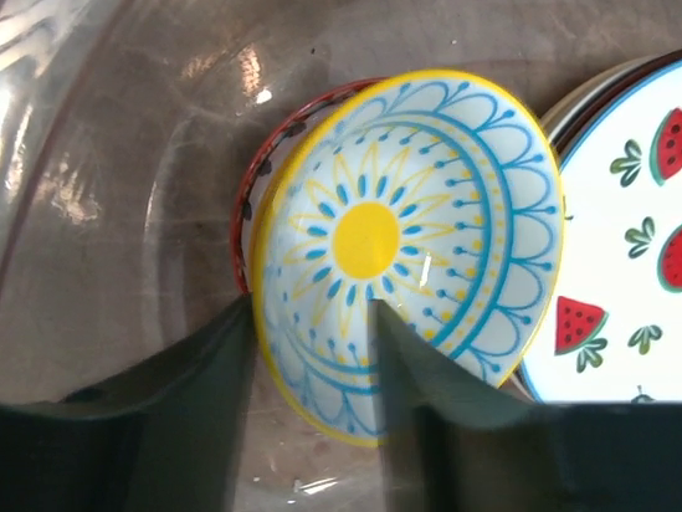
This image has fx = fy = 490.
- farther from camera (the surface at (487, 124) vs the surface at (554, 20)): the surface at (554, 20)
- range to the surface at (100, 27): 19.0 cm
- real distance the surface at (404, 102) to the surface at (554, 20): 15.3 cm
- foreground pick, the surface at (70, 209) vs the surface at (503, 165): the surface at (503, 165)
- the surface at (404, 102) camera range: 14.6 cm
- depth at the surface at (358, 318): 18.6 cm
- true distance the surface at (503, 165) to the surface at (70, 209): 17.8 cm
